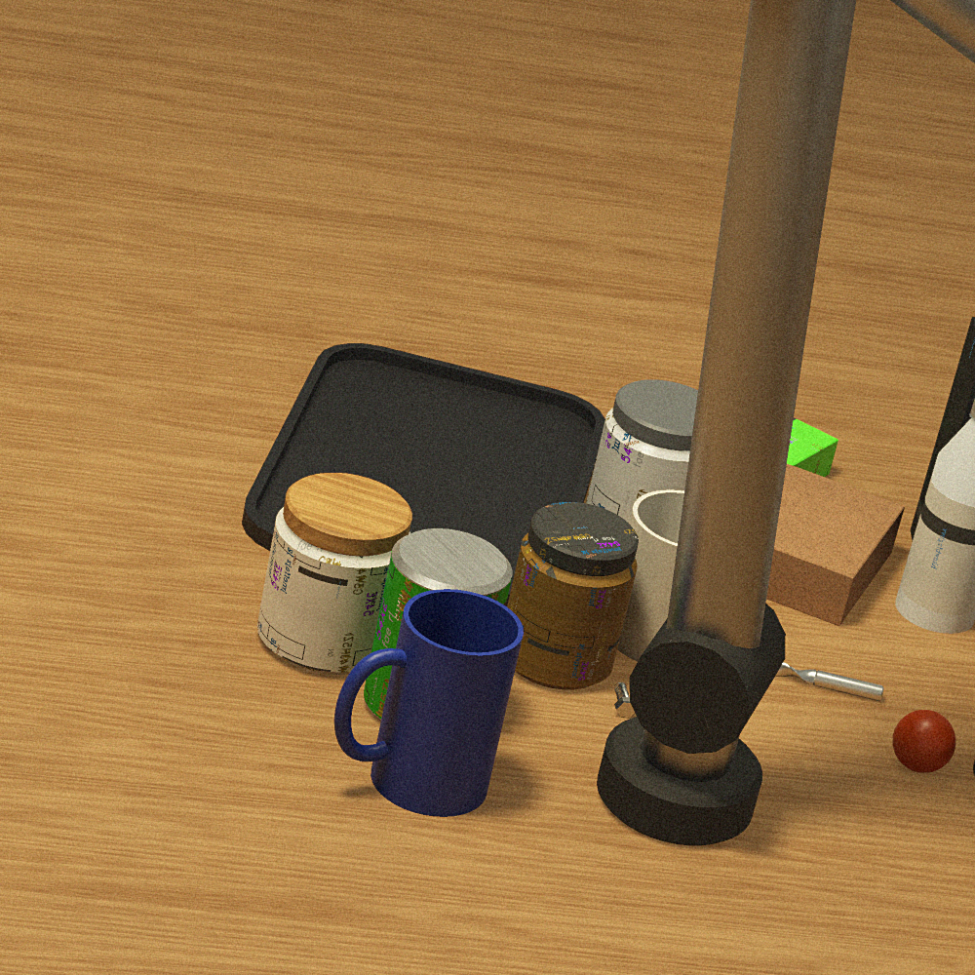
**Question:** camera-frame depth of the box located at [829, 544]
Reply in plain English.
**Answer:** The depth is 2.18 metres.

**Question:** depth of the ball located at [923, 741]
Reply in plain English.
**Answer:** The depth is 2.00 metres.

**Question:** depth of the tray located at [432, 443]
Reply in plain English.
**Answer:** The depth is 2.28 metres.

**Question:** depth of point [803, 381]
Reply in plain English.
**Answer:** The depth is 2.48 metres.

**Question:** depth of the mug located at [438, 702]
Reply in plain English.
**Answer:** The depth is 1.84 metres.

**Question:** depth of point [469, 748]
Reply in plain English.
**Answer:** The depth is 1.86 metres.

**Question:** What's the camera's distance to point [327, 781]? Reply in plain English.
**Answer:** Estimated at 1.89 metres.

